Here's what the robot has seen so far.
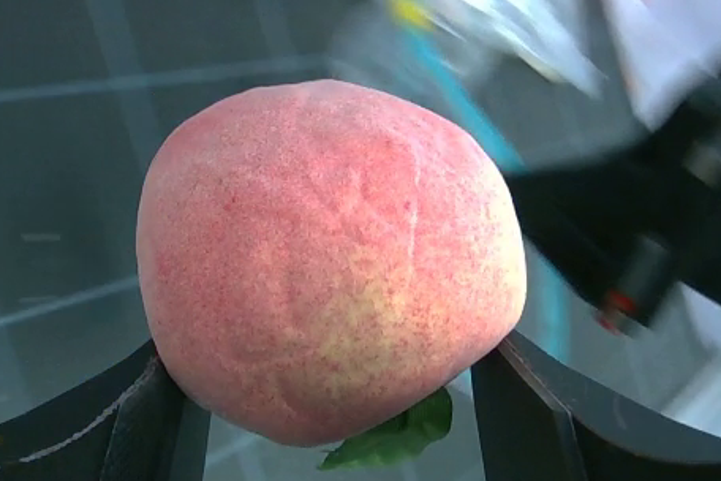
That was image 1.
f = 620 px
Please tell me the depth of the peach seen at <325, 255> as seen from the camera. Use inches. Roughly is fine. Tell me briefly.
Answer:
It's 4 inches away.
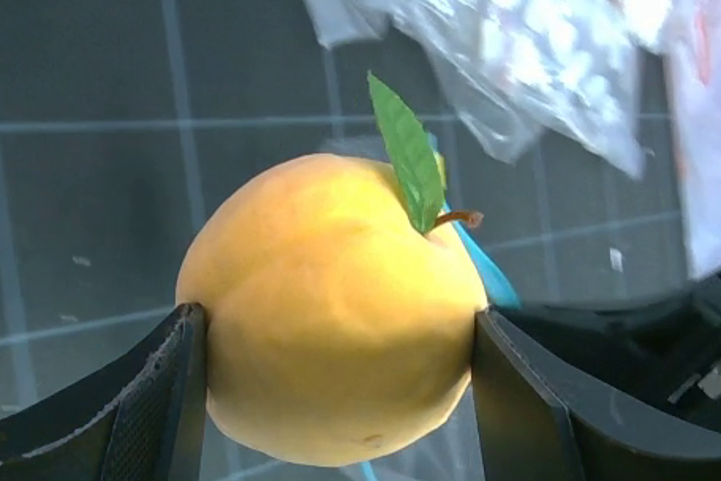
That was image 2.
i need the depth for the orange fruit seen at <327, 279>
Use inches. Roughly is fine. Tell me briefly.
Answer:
About 5 inches from the camera.
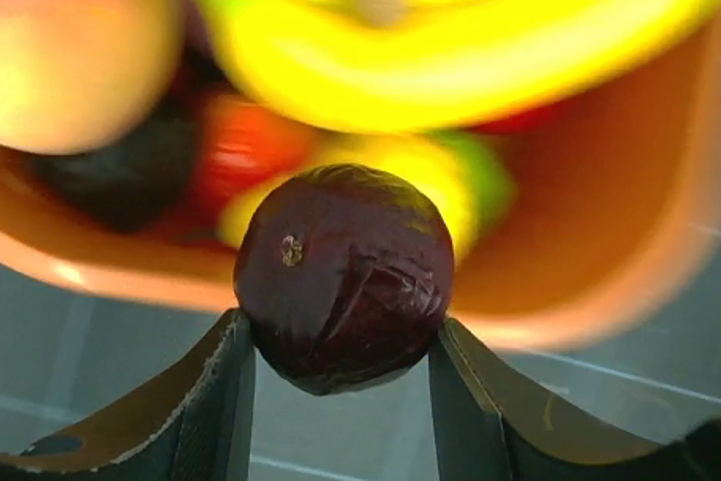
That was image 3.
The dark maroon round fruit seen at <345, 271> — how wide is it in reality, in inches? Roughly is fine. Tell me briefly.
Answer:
2 inches or so.
